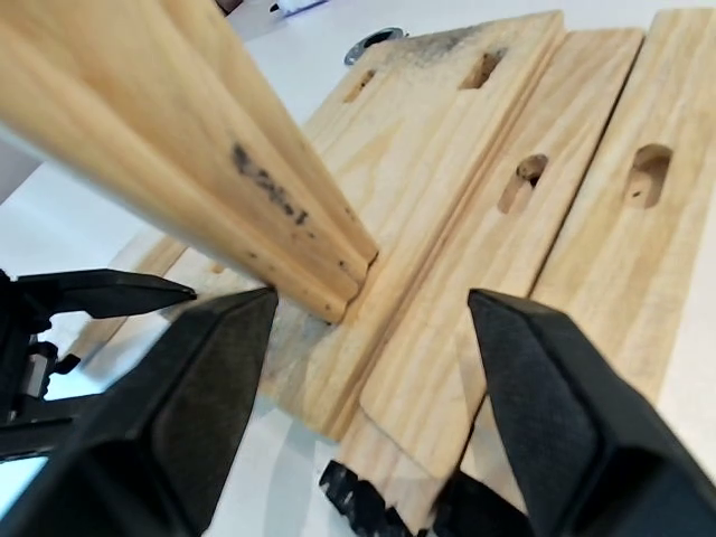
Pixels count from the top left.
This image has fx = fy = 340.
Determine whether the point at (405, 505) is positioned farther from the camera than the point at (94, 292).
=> no
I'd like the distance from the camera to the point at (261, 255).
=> approximately 0.093 m
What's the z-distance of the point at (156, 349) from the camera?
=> approximately 0.063 m
